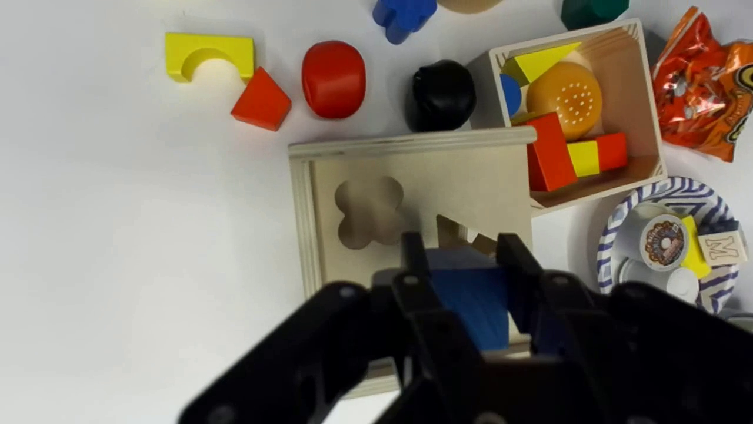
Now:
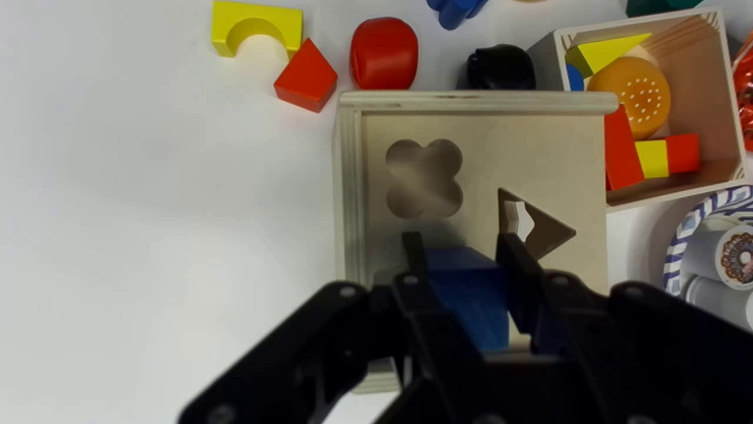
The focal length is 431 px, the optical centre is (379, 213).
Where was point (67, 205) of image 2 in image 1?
[39, 236]
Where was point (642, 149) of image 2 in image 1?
[573, 152]
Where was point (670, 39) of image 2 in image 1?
[599, 46]
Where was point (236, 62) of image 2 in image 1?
[192, 87]
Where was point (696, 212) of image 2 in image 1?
[624, 204]
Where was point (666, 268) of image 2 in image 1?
[598, 256]
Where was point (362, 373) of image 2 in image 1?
on the gripper
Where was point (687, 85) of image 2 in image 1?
[615, 87]
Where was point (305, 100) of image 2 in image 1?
[261, 124]
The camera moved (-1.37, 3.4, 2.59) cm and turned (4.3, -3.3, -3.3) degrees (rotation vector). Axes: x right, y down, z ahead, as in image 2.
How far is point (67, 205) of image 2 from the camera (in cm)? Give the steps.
In image 1: (39, 236)
Lens distortion: small
Corrected for the turn = (39, 236) rotated by (-4.3, 3.3, 3.3) degrees = (74, 249)
Shift in y = 249 - 205 = 44 px
Pixels from centre = 249 - 213 = 36 px
Depth = (focal length * move down - pixels from centre * move ahead) / shift = (431 * 3.4 - 36 * 2.59) / 44 = (1465.4 - 93.24) / 44 = 1372.16 / 44 = 31.2 cm
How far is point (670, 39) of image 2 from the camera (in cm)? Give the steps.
In image 1: (599, 46)
Lens distortion: small
Corrected for the turn = (599, 46) rotated by (-4.3, 3.3, 3.3) degrees = (634, 91)
Shift in y = 91 - 39 = 52 px
Pixels from centre = 91 - 213 = -122 px
Depth = (focal length * move down - pixels from centre * move ahead) / shift = (431 * 3.4 - (-122) * 2.59) / 52 = (1465.4 - (-315.98)) / 52 = 1781.38 / 52 = 34.3 cm
